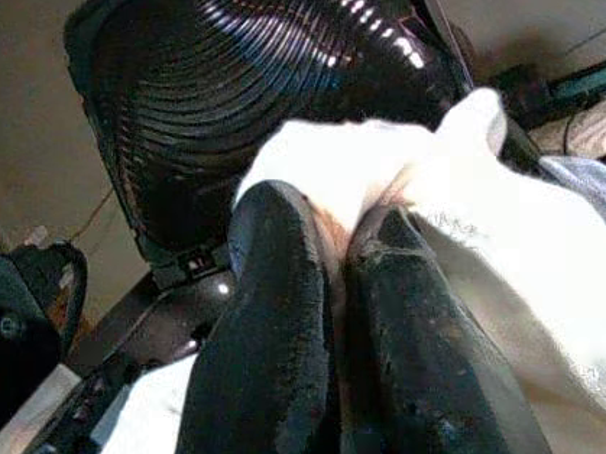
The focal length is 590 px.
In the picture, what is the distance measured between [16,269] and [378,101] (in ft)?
1.658

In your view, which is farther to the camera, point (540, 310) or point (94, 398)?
point (94, 398)

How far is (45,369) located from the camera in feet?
0.576

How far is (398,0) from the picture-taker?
61.6 centimetres

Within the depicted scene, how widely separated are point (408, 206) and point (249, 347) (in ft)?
0.144

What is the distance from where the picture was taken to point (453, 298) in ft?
0.232

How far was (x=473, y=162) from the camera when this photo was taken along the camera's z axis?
10.0 cm

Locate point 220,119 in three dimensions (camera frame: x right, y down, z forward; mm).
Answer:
(-98, -128, 686)

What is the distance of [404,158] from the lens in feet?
0.328

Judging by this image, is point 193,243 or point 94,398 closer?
point 94,398

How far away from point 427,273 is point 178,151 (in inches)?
26.52

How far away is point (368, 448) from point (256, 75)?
0.631 meters

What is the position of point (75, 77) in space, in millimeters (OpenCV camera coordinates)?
(-302, -199, 759)

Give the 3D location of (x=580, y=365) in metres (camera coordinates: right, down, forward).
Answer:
(0.041, 0.021, 0.090)

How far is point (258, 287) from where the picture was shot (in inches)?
2.76

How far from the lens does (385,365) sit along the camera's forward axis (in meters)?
0.063

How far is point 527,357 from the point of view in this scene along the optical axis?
92mm

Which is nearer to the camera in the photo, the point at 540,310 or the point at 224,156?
the point at 540,310

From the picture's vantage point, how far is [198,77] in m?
0.687

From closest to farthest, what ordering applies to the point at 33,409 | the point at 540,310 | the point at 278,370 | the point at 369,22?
the point at 278,370 → the point at 540,310 → the point at 33,409 → the point at 369,22

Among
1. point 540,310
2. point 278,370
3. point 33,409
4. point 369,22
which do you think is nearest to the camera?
point 278,370

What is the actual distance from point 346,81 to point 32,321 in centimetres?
51.0

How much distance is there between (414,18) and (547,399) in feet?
1.931
